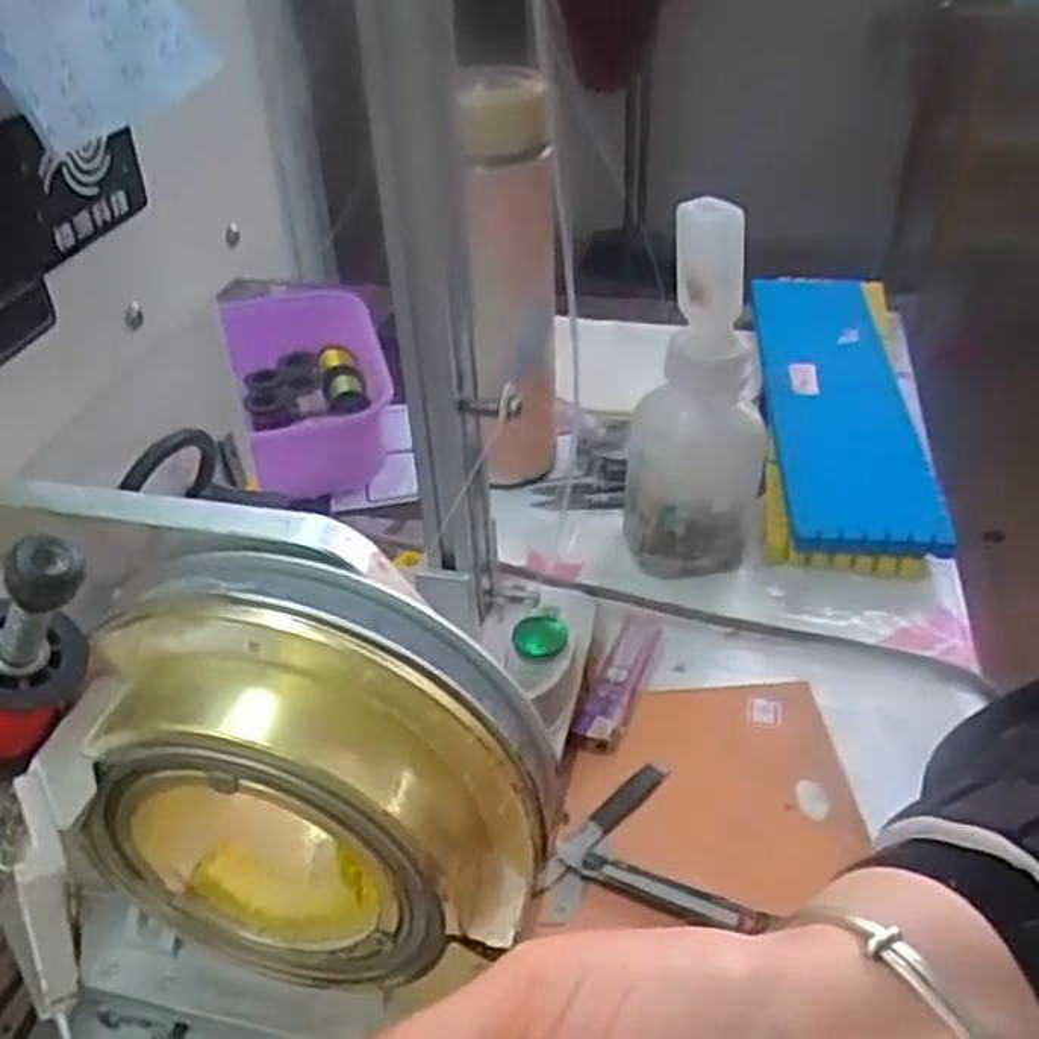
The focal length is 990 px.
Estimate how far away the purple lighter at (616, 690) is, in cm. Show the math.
Endpoints: (643, 614), (590, 746)
Physical size ≈ 6.5 cm
Apparent size = √((643 - 590)² + (746 - 614)²) = 142 px
Depth = focal length × physical size / apparent size = 990 × 6.5 / 142 = 45.3 cm
